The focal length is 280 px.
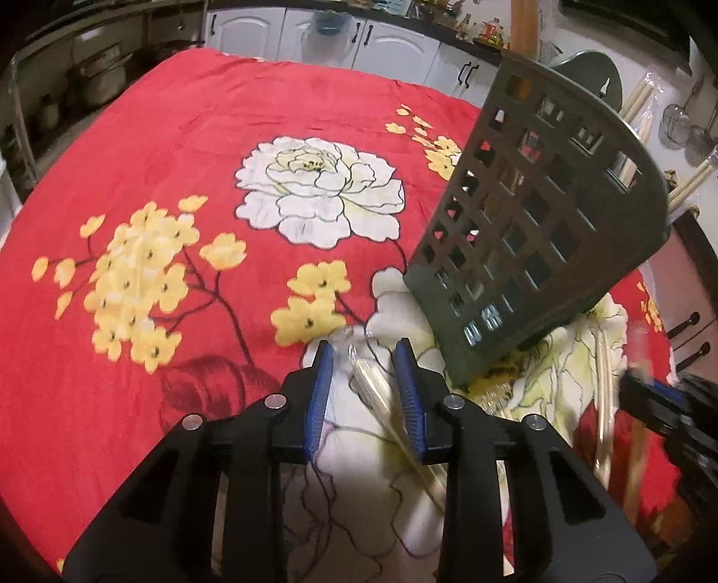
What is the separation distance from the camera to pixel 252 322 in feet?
0.361

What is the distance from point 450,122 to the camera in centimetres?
30.6

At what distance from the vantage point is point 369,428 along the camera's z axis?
0.098 meters

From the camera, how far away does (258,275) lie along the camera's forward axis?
12.2cm

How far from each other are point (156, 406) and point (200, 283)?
0.059m

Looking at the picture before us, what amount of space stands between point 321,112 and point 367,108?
5.8 centimetres

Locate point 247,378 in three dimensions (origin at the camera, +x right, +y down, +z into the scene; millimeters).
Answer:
(-43, 36, 97)

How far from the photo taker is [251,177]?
15.4 centimetres

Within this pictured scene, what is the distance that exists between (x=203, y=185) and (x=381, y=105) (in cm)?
22.8

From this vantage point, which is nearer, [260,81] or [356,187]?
[356,187]

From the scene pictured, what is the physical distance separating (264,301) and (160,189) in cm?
10.6

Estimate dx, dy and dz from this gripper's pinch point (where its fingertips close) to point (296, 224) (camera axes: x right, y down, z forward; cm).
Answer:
(-3.3, -6.7, 1.3)

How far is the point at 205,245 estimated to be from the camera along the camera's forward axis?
4.84 inches

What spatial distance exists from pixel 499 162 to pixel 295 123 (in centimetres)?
18.6

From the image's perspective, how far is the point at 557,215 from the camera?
0.064m

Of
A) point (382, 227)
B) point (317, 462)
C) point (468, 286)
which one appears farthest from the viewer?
point (382, 227)

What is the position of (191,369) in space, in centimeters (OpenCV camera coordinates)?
(-6.6, 3.4, 9.2)

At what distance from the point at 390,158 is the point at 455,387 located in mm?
170

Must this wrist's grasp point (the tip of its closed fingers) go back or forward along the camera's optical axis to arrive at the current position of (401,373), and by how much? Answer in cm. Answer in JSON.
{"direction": "back", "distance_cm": 3.2}

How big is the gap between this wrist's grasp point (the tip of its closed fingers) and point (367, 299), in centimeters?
2.9

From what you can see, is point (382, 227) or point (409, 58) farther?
point (409, 58)

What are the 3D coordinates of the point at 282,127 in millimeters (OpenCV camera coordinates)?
(-62, -130, 195)

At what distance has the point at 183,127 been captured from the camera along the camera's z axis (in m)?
0.170

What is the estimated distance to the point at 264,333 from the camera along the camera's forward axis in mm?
109

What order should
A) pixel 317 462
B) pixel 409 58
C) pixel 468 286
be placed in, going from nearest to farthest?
pixel 317 462
pixel 468 286
pixel 409 58

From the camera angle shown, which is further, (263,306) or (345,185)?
(345,185)

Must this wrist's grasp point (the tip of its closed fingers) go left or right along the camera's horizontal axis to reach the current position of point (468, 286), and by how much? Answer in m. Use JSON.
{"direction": "right", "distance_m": 0.045}
